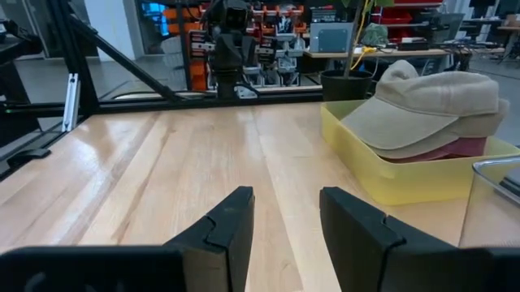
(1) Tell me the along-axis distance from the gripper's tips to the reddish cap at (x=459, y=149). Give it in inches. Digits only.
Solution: 9.9
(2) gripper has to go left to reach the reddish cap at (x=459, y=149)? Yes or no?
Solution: No.
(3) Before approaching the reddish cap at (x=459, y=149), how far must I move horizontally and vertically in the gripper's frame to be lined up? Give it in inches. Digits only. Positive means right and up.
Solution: 10.6, -3.0
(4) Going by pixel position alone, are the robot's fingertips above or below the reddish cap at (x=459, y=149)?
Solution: Below.
